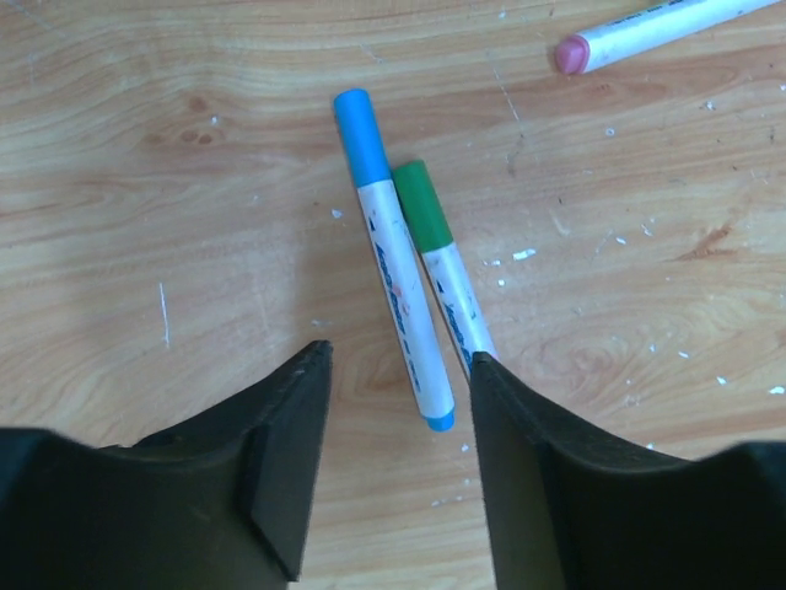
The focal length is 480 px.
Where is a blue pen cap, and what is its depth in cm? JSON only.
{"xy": [364, 148], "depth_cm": 16.0}
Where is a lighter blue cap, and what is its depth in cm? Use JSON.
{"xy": [440, 424], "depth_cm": 17.9}
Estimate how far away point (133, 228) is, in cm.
16.5
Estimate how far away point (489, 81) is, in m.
0.168
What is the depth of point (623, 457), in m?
0.069
